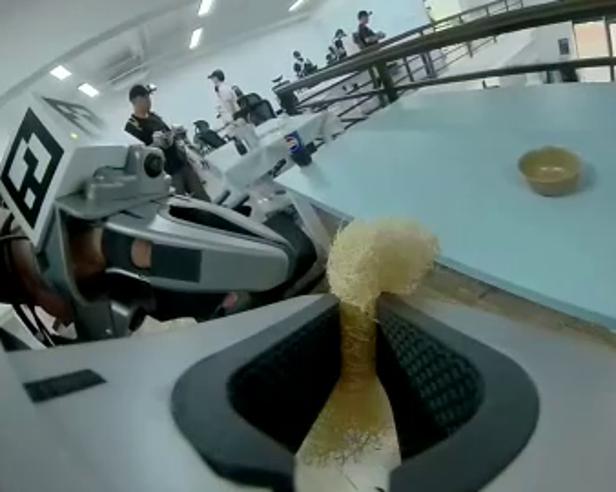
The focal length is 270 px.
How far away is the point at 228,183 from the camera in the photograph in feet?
5.696

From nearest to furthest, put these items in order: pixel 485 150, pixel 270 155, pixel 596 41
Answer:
pixel 485 150, pixel 270 155, pixel 596 41

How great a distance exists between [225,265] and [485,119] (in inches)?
32.96

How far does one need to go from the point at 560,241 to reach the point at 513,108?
0.570m

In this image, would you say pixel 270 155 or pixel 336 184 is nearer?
pixel 336 184

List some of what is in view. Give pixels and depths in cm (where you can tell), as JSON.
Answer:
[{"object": "yellowish scrub sponge", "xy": [381, 256]}, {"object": "bowl", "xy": [551, 170], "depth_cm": 37.4}]

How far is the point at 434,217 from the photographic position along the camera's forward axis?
0.493 meters

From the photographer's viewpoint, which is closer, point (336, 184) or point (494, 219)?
point (494, 219)

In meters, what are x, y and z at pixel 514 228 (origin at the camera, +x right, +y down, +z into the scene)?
(0.328, -0.009, 0.370)

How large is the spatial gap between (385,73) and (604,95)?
1167 mm

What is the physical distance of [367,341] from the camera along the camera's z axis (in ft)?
0.374

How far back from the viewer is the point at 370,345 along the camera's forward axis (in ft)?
0.375

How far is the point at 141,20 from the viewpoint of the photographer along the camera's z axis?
1.816 metres

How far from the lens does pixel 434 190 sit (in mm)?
548

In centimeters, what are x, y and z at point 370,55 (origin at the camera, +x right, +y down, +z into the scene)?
(34.2, -108.7, 129.0)

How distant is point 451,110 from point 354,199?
554 mm

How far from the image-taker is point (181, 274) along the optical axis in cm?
16.9

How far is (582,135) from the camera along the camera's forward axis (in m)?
0.389
